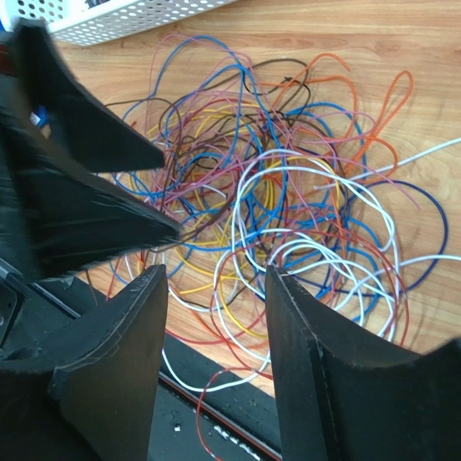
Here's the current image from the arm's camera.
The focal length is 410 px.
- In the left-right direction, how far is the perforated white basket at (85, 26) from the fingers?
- left 0.128 m
